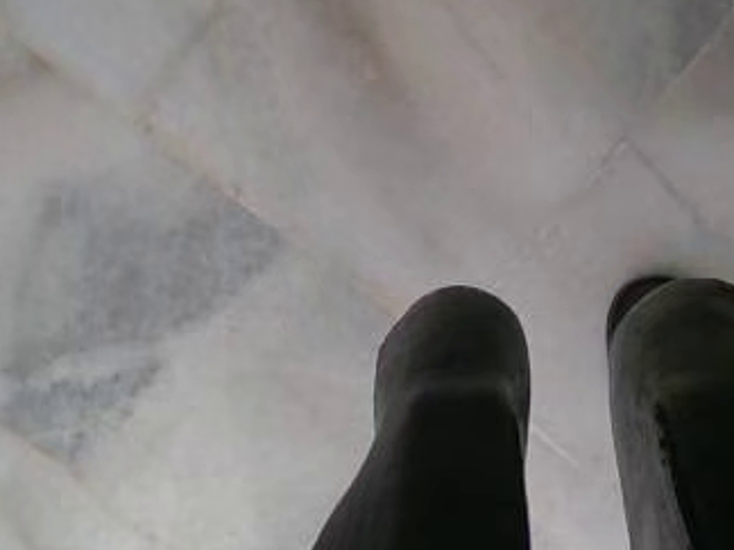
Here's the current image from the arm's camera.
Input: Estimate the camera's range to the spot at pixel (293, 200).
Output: About 62.1 cm
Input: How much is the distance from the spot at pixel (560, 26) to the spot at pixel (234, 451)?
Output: About 36.0 cm
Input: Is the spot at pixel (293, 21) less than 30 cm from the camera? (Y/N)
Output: N
